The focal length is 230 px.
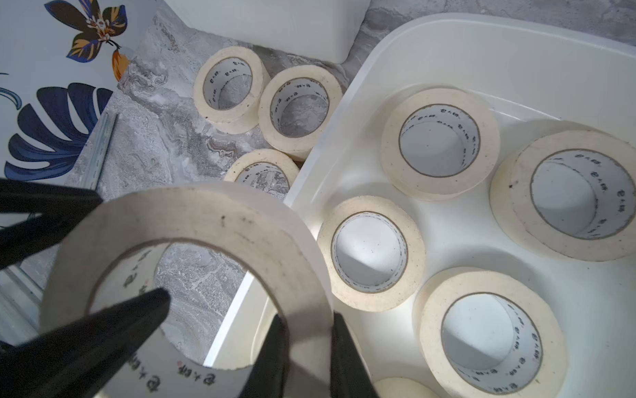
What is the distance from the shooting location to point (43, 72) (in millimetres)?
389

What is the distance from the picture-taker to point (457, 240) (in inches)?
10.74

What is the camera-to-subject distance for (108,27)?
440 millimetres

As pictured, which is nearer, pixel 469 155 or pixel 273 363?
pixel 273 363

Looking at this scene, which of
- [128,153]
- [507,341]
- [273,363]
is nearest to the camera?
[273,363]

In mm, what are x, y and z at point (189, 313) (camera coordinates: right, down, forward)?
(-176, 146, 309)

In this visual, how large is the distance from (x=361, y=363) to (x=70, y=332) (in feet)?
0.271

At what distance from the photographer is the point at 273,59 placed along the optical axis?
0.361 m

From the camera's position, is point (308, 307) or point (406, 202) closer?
point (308, 307)

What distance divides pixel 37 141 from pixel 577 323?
0.829m

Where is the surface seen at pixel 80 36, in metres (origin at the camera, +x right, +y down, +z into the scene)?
(-0.448, -0.285, 0.413)

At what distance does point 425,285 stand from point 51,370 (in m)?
0.285

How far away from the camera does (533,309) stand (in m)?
0.219

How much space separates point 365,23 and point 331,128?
222 mm

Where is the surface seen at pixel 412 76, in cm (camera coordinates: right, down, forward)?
(11.8, -14.4, 29.2)

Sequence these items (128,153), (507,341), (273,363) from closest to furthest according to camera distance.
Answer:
(273,363) < (507,341) < (128,153)

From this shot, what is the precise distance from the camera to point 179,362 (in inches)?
4.48

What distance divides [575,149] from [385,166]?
180mm

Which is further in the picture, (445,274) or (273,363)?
(445,274)

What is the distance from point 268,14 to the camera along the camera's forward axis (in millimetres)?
299

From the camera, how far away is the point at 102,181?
37.3cm

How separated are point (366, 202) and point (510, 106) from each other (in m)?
0.207

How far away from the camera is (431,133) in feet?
0.992
